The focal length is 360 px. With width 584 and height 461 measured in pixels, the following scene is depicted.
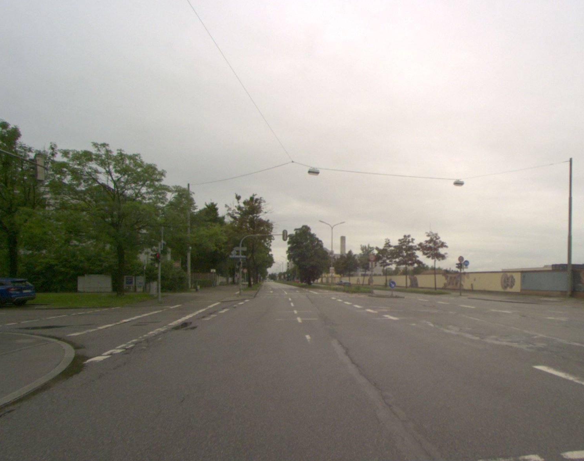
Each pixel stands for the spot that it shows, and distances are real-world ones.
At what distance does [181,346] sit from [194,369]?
8.89 ft

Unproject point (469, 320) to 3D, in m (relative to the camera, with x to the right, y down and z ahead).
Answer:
(6.55, 3.23, 11.82)

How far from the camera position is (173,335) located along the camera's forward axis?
11645 mm

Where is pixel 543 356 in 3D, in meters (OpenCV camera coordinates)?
(5.01, 2.45, 5.95)

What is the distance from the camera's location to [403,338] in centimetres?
881

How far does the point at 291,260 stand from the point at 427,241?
3247 centimetres

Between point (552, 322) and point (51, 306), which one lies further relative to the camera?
point (51, 306)

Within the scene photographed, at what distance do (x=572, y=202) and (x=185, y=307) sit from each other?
2922 cm

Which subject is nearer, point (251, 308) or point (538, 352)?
point (538, 352)

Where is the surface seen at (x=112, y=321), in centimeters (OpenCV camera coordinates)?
(-681, 371, 1575)

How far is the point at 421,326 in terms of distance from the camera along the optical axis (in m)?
10.7

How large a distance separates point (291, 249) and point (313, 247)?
470cm

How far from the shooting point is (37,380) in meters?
6.70

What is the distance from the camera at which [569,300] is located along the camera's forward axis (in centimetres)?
2229

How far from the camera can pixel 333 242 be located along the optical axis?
2157 inches

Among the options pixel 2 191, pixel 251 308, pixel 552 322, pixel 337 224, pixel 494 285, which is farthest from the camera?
pixel 337 224

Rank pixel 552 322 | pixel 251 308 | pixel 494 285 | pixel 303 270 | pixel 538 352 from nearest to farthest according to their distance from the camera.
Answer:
pixel 538 352, pixel 552 322, pixel 251 308, pixel 494 285, pixel 303 270

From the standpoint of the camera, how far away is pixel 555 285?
26.0m

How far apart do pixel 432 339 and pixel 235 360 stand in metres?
4.77

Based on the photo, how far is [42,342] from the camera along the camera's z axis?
1113 centimetres

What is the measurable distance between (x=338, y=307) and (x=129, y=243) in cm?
1582

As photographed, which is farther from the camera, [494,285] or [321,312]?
[494,285]

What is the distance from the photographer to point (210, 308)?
70.5 feet
